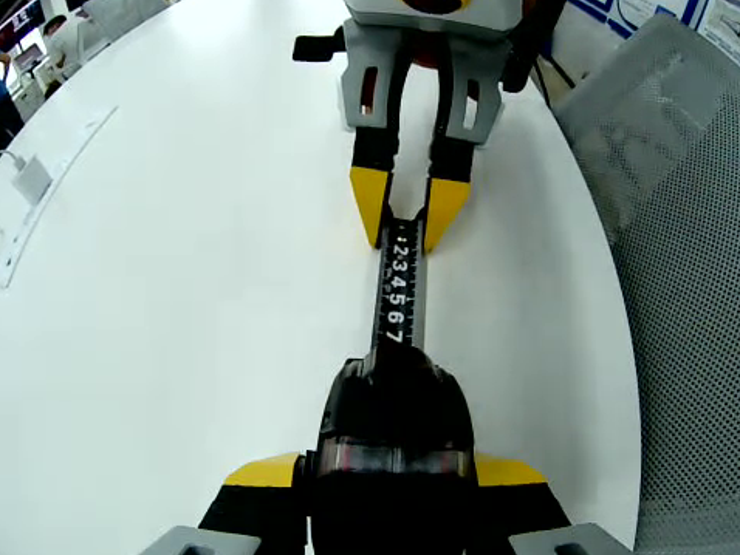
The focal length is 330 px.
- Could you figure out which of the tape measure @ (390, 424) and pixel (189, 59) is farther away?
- Seen from the camera, of the tape measure @ (390, 424) and pixel (189, 59) the further one is pixel (189, 59).
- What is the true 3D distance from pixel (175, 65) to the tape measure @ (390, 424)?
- As the crow flies, pixel (175, 65) to the tape measure @ (390, 424) is 582 mm.
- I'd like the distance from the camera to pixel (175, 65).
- Pixel (175, 65) appears at a camera distance of 379 mm.
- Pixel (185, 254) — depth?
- The distance from the camera to pixel (185, 254) is 199 mm.
